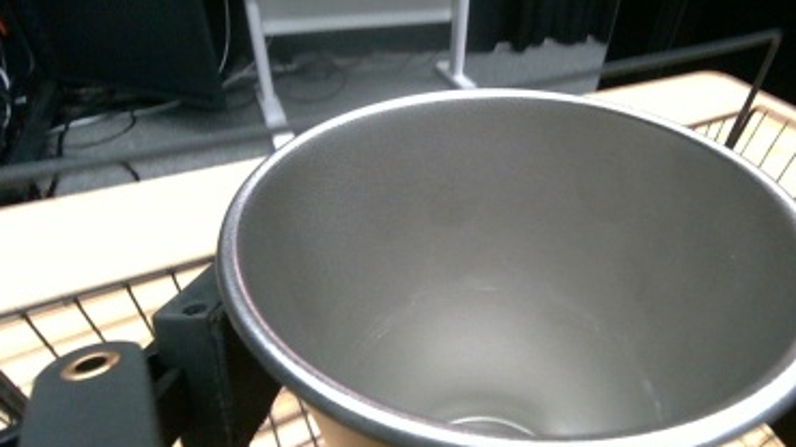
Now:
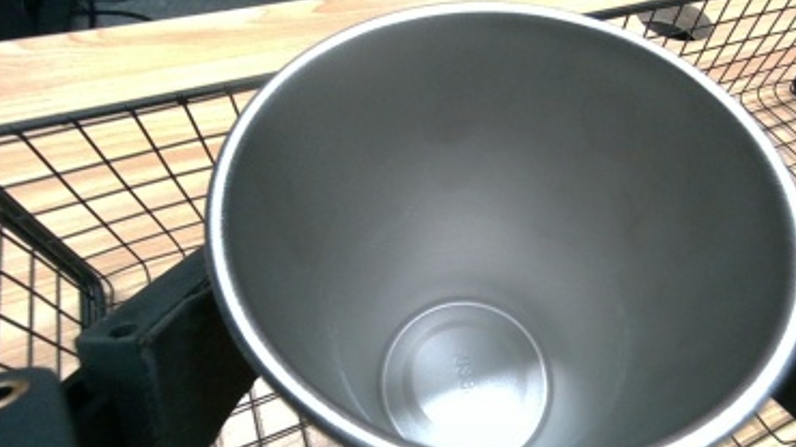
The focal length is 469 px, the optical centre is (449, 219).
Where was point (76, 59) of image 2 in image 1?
[64, 224]
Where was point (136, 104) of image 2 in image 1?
[142, 282]
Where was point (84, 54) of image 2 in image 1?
[73, 219]
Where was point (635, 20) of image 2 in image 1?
hidden
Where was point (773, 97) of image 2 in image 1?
hidden
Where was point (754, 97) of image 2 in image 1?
hidden
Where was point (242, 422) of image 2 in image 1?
out of view
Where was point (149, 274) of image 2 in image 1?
hidden
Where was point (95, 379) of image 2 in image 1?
on the gripper
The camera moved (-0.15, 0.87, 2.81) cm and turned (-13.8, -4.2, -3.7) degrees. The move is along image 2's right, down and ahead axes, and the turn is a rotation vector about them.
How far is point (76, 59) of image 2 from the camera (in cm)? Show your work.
In image 1: (64, 224)
Lens distortion: small
With the camera's turn undone = (64, 224) rotated by (13.8, 4.2, 3.7) degrees = (111, 88)
Parallax in x = 111 - 76 = 35 px
Pixels from centre = 111 - 449 = -338 px
Depth = (focal length · move right - pixels from centre · move ahead) / parallax = (469 · (-0.15) - (-338) · 2.81) / 35 = (-70.35 - (-949.78)) / 35 = 879.43 / 35 = 25.1 cm
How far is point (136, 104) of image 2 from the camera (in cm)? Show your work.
In image 1: (142, 282)
Lens distortion: small
With the camera's turn undone = (142, 282) rotated by (13.8, 4.2, 3.7) degrees = (189, 150)
Parallax in x = 189 - 136 = 53 px
Pixels from centre = 189 - 449 = -260 px
Depth = (focal length · move right - pixels from centre · move ahead) / parallax = (469 · (-0.15) - (-260) · 2.81) / 53 = (-70.35 - (-730.6)) / 53 = 660.25 / 53 = 12.5 cm
